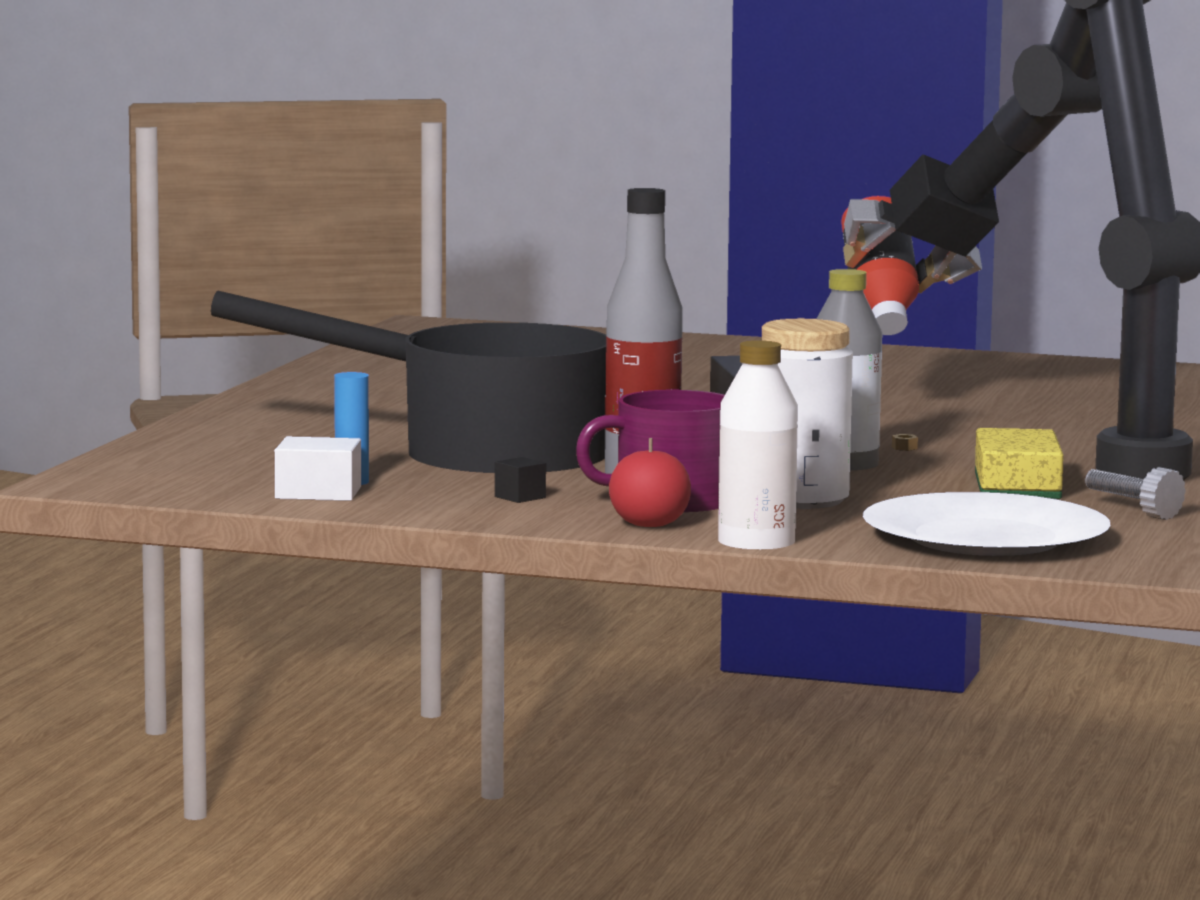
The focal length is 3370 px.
Tell me the distance from the viewpoint to the cylinder located at (353, 413). [feet] Return JSON.
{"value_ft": 8.7}

Tell me the distance from the viewpoint to the plate located at (986, 522). [feet] Return JSON.
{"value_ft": 8.3}

Tell me the distance from the viewpoint to the sponge located at (1019, 462). [feet] Return JSON.
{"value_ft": 8.6}

Tell me the distance from the viewpoint to pixel (629, 437). [feet] Return JSON.
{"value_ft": 8.5}

Tell me the distance from the viewpoint to the nut located at (904, 442). [feet] Return JSON.
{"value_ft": 9.2}

Tell me the distance from the viewpoint to pixel (781, 448). [feet] Return JSON.
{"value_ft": 8.0}

Please report the distance between the lens and pixel (510, 448). [feet] Return JSON.
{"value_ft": 8.8}

What's the camera's distance to pixel (888, 429)? [feet] Return JSON.
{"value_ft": 9.5}

